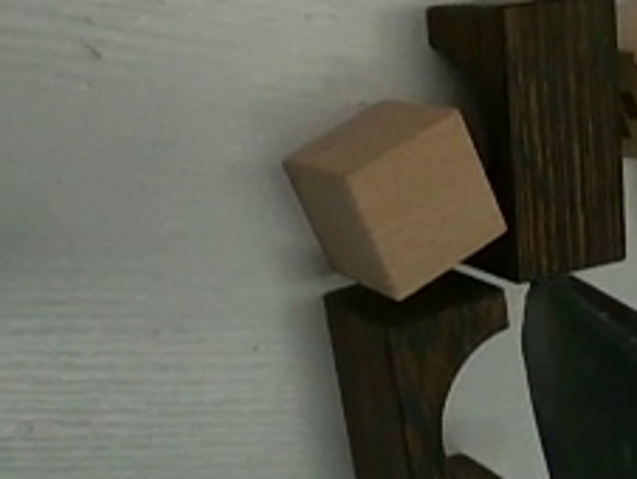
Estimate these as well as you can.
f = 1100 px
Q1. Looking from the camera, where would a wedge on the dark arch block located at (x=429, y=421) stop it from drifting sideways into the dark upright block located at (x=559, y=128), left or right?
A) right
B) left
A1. A

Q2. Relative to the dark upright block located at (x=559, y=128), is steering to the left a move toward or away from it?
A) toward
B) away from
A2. B

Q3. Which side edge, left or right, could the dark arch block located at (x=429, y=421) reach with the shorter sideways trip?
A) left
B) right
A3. B

